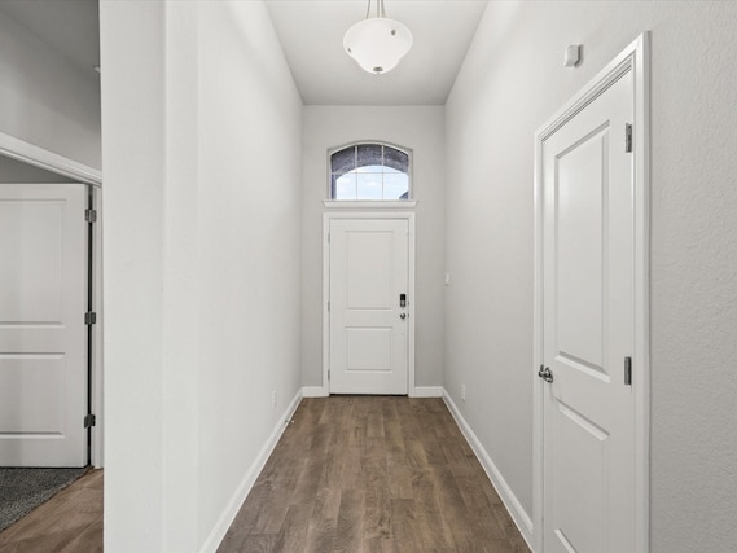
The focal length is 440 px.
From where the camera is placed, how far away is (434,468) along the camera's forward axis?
9.60ft

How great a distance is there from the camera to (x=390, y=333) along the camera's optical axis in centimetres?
474

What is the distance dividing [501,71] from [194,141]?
187 centimetres

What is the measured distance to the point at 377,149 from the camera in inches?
190

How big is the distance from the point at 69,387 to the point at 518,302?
2.93m

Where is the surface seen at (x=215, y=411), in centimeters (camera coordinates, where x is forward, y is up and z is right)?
(208, -64, -72)

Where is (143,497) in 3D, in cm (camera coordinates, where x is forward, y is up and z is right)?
(154, -77, -79)

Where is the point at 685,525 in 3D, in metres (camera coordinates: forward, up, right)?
(1.08, -0.61, 0.78)

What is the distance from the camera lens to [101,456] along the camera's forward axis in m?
2.98

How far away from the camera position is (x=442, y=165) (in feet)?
15.4

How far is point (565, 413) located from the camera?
178 cm

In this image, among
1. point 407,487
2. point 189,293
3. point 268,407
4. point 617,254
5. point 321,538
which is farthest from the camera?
point 268,407

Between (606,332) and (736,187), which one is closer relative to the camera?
(736,187)

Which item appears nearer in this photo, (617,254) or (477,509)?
(617,254)

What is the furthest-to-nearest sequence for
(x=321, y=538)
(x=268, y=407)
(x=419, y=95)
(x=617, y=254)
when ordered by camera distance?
1. (x=419, y=95)
2. (x=268, y=407)
3. (x=321, y=538)
4. (x=617, y=254)

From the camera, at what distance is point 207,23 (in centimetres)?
199

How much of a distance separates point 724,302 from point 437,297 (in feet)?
12.3

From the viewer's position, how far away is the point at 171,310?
1.56 m

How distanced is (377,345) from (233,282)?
2.64 metres

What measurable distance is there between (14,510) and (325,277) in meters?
3.00

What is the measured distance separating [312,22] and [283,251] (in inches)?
68.8

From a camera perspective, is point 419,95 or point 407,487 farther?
point 419,95

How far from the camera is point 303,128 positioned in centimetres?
473
